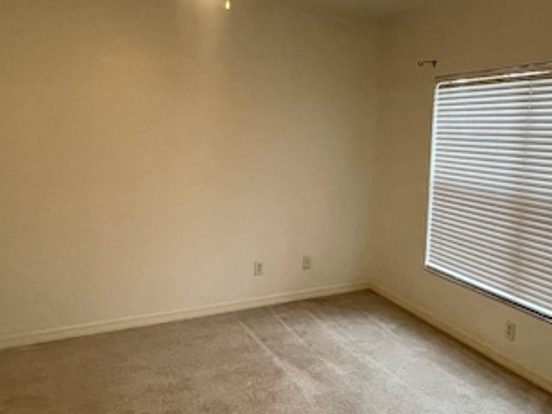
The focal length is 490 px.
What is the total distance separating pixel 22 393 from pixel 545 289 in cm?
299

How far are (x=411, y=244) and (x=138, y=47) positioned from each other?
8.21ft

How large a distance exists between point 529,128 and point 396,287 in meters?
1.90

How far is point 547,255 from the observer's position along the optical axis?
2649 mm

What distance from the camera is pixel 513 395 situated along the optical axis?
2.64 m

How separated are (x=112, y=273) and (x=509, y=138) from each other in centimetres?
290

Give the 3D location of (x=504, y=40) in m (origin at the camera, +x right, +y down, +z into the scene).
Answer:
(1.43, -1.04, 2.83)

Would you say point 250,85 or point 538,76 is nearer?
point 538,76

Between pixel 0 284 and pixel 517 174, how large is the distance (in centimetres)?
338

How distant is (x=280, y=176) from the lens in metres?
4.12

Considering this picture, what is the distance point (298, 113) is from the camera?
4.08 meters

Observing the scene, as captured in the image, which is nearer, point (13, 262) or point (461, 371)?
point (461, 371)

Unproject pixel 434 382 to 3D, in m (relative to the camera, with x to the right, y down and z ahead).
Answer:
(0.96, 1.04, 2.83)

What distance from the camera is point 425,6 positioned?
3.51 meters

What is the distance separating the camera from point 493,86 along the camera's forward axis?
3008 millimetres

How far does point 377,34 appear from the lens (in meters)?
4.18

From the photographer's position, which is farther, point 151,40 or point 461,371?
point 151,40

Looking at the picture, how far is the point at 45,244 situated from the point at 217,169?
1.23 metres

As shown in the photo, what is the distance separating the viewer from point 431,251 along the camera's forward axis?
3719mm

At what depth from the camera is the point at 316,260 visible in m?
4.35

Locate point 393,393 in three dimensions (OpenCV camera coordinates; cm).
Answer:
(69, 106, 275)
